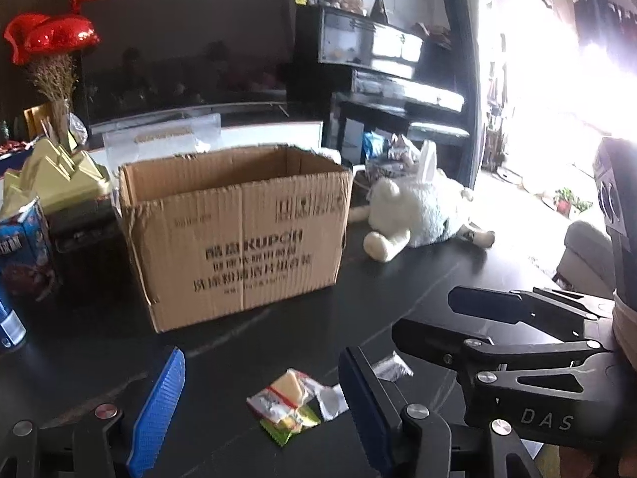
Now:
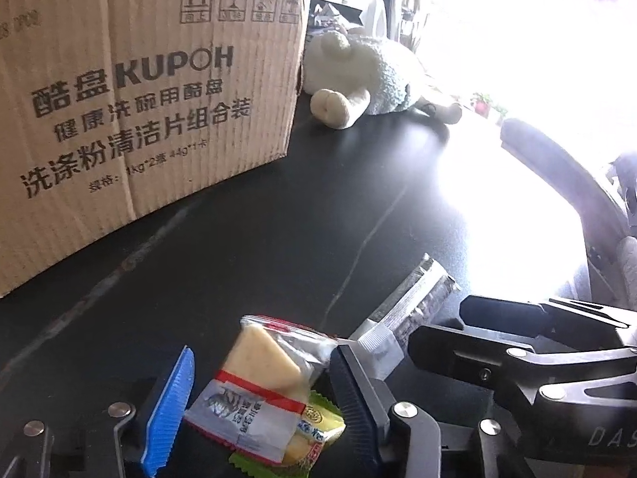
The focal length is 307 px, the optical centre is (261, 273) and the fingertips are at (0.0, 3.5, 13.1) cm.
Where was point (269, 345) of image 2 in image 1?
[293, 382]
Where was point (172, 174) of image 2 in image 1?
[265, 291]
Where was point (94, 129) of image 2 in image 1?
[231, 267]
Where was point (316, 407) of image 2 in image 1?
[304, 410]
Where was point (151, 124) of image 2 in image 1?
[258, 267]
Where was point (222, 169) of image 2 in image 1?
[293, 291]
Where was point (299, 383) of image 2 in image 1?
[298, 400]
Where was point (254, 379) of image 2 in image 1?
[281, 392]
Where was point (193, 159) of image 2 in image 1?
[277, 285]
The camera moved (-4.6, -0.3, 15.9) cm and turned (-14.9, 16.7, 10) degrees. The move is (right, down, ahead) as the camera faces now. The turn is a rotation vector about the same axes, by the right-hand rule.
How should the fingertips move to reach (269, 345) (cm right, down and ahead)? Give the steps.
Match in image 1: (293, 382)
Lens distortion: too large to triangulate
Estimated depth ≈ 12.3 cm
Right of the camera = (x - centre x) * depth / focal length = (269 - 261) * 12.3 / 307 = 0.3 cm
Down from the camera = (y - centre y) * depth / focal length = (345 - 273) * 12.3 / 307 = 2.9 cm
Offset = (right, down, depth) - fingertips = (0.3, 2.9, 12.3) - (0.0, 3.5, 13.1) = (0.3, -0.6, -0.8) cm
Is that point where the fingertips would close? yes
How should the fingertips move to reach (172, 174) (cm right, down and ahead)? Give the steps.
Match in image 1: (265, 291)
Lens distortion: too large to triangulate
Estimated depth ≈ 16.5 cm
Right of the camera ≈ -5.1 cm
Down from the camera ≈ -5.7 cm
Offset = (right, down, depth) - fingertips = (-5.1, -5.7, 16.5) - (0.0, 3.5, 13.1) = (-5.1, -9.2, 3.4) cm
Is that point where the fingertips would close? no
